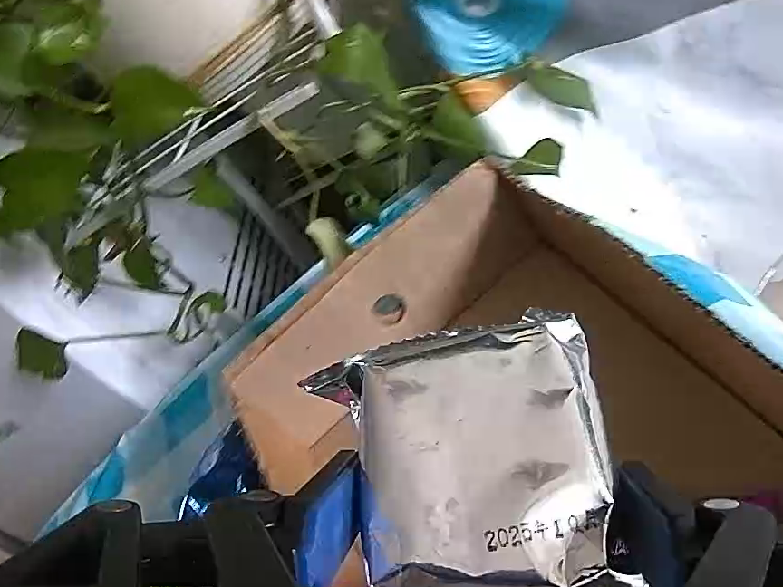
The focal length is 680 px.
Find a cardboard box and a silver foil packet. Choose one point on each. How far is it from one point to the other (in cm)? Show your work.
Cardboard box: pixel (694, 405), depth ≈ 29.0 cm
Silver foil packet: pixel (483, 437), depth ≈ 12.5 cm
Difference across the image ≈ 9.5 cm
Depth difference = 29.0 - 12.5 = 16.5 cm
Straight-line distance = sqrt(difference across the image^2 + depth difference^2) = sqrt(9.5^2 + 16.5^2) = 19.0 cm
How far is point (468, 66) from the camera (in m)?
0.441
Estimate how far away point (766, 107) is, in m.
0.486
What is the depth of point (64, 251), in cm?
39.5
